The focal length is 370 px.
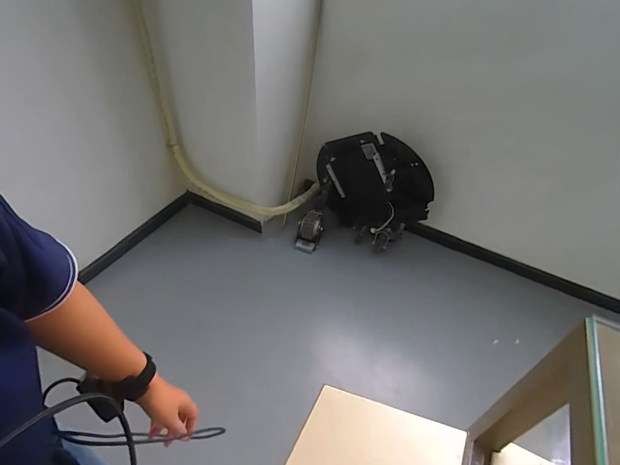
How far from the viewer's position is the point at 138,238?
1.93 meters

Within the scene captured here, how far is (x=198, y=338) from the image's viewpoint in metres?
1.64

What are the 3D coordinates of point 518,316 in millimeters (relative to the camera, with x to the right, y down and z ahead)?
(906, 364, 1591)

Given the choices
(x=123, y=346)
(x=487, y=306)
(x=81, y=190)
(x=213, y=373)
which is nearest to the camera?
(x=123, y=346)

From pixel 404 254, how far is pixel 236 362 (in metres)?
0.94

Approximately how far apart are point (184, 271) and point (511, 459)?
164.3cm

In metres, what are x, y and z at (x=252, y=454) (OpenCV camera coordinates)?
(-0.197, 0.766, 1.258)

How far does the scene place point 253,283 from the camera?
182.0cm

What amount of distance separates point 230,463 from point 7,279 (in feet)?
4.10

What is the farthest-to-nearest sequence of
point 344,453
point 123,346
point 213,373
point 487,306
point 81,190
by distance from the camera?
point 81,190 → point 487,306 → point 213,373 → point 344,453 → point 123,346

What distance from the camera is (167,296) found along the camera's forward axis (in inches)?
71.08

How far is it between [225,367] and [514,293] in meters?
1.32

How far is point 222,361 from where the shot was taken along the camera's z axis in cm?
154.2

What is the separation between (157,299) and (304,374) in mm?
821

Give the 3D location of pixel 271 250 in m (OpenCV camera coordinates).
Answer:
(-0.198, 0.091, 1.869)

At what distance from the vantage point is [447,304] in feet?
5.46

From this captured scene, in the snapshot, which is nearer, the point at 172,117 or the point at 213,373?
the point at 213,373

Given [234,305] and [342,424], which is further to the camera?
[234,305]

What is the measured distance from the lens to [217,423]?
1326 mm

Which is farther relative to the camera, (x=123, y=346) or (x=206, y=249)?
(x=206, y=249)

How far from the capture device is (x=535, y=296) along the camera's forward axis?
5.344 ft

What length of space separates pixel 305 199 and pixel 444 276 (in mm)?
780

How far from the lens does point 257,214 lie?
1.79m
